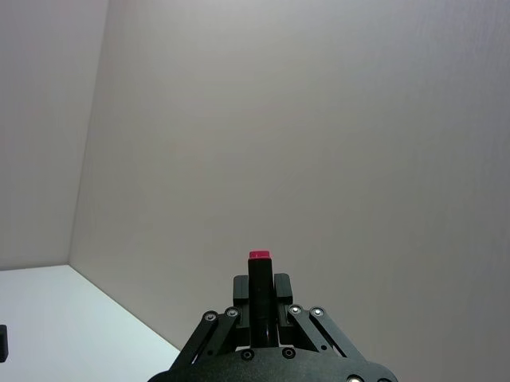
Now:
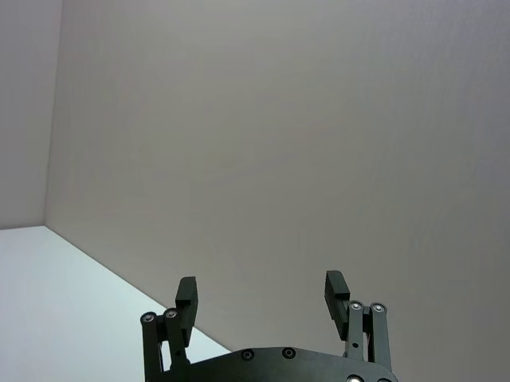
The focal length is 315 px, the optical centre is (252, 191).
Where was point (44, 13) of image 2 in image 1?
[81, 84]
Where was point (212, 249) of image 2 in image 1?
[211, 286]
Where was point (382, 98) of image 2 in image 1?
[348, 154]
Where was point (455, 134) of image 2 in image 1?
[407, 184]
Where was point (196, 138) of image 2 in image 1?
[199, 187]
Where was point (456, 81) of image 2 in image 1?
[405, 140]
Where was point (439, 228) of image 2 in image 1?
[400, 267]
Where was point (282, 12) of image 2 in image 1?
[268, 83]
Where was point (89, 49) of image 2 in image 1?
[115, 111]
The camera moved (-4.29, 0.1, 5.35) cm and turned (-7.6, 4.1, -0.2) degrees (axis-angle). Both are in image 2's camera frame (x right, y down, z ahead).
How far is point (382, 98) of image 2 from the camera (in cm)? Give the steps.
In image 1: (348, 154)
Lens distortion: small
Without the rotation = (348, 154) rotated by (7.6, -4.1, 0.2) degrees = (326, 112)
Shift in x = 326 - 382 = -56 px
Pixels from centre = 326 - 252 = 74 px
Depth = (focal length * move right - pixels from centre * move ahead) / shift = (315 * (-4.29) - 74 * 5.35) / (-56) = (-1351.35 - 395.9) / (-56) = -1747.25 / (-56) = 31.2 cm
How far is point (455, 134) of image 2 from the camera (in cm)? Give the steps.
In image 1: (407, 184)
Lens distortion: small
Without the rotation = (407, 184) rotated by (7.6, -4.1, 0.2) degrees = (382, 143)
Shift in x = 382 - 455 = -73 px
Pixels from centre = 382 - 252 = 130 px
Depth = (focal length * move right - pixels from centre * move ahead) / shift = (315 * (-4.29) - 130 * 5.35) / (-73) = (-1351.35 - 695.5) / (-73) = -2046.85 / (-73) = 28.0 cm
